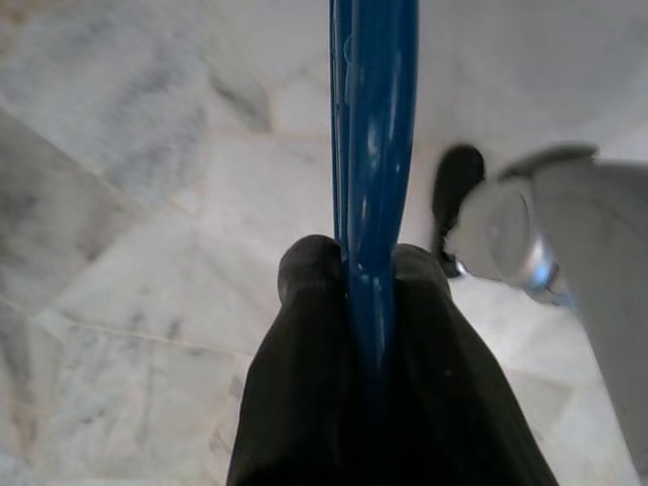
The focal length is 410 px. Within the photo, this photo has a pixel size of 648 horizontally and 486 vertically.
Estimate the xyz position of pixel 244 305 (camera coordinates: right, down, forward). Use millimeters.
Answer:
(-144, 102, 695)

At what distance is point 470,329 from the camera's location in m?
0.07

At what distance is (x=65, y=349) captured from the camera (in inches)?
29.67

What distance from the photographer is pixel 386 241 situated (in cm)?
6.5

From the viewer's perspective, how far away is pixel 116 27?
60.7 centimetres

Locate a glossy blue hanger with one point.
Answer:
[374, 122]

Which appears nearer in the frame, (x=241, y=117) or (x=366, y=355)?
(x=366, y=355)

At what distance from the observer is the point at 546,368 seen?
662 mm

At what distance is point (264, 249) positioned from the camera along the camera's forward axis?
26.30 inches

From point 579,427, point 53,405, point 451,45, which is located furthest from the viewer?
point 53,405

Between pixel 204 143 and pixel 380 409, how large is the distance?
634mm

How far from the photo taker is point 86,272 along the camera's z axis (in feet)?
2.34

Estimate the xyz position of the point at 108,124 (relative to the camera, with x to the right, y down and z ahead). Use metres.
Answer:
(-0.350, -0.193, 0.643)

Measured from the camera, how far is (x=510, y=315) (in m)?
0.65

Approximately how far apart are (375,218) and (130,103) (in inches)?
27.00

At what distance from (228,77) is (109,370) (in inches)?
22.26

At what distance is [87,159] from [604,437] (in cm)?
97.4

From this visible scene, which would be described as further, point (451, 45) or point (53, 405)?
point (53, 405)
